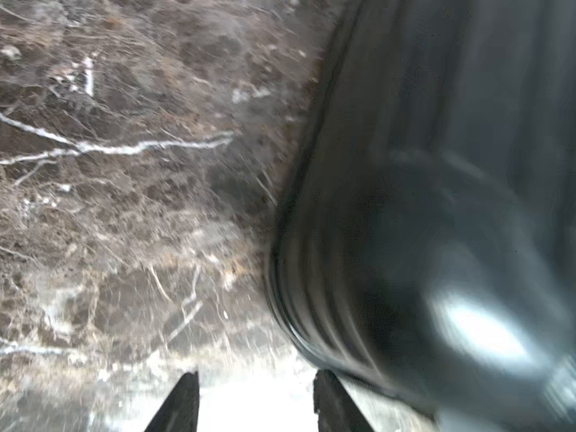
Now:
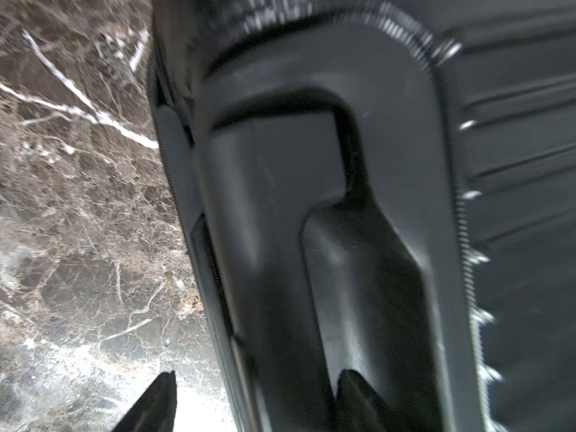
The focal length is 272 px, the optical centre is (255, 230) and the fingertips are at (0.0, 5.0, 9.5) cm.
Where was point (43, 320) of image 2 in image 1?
[106, 349]
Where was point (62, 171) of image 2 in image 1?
[67, 209]
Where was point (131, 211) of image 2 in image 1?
[142, 215]
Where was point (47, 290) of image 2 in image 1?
[98, 319]
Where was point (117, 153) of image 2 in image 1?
[109, 171]
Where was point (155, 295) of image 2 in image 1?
[195, 279]
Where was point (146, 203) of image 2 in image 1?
[153, 203]
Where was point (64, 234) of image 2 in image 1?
[92, 262]
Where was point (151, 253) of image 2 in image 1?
[176, 243]
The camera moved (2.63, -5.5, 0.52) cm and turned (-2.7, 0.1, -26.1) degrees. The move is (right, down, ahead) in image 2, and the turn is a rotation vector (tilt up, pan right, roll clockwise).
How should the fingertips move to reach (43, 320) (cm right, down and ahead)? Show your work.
Same point in image 1: (106, 349)
Lens distortion: small
Corrected for the turn = (106, 349) rotated by (2.7, -0.1, 26.1) degrees = (73, 258)
Shift in y = 258 - 320 = -62 px
Pixels from centre = 258 - 230 = 28 px
Depth = (focal length * move down - pixels from centre * move ahead) / shift = (272 * (-5.5) - 28 * 0.52) / (-62) = (-1496 - 14.56) / (-62) = -1510.56 / (-62) = 24.4 cm
Right of the camera: about -19.0 cm
Down from the camera: about 7.7 cm
From the fingertips = (right, down, depth) - fingertips = (-19.0, 7.7, 24.4) - (0.0, 5.0, 9.5) = (-19.0, 2.7, 14.9) cm
Between the fingers? no
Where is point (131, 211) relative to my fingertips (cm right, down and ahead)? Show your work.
Same point in image 1: (142, 215)
Lens distortion: small
Corrected for the turn = (142, 215) rotated by (2.7, -0.1, 26.1) degrees = (162, 154)
Shift in y = 154 - 211 = -57 px
Pixels from centre = 154 - 230 = -76 px
Depth = (focal length * move down - pixels from centre * move ahead) / shift = (272 * (-5.5) - (-76) * 0.52) / (-57) = (-1496 - (-39.52)) / (-57) = -1456.48 / (-57) = 25.6 cm
Right of the camera: about -11.6 cm
Down from the camera: about -1.6 cm
From the fingertips = (right, down, depth) - fingertips = (-11.6, -1.6, 25.6) - (0.0, 5.0, 9.5) = (-11.6, -6.6, 16.1) cm
Between the fingers? no
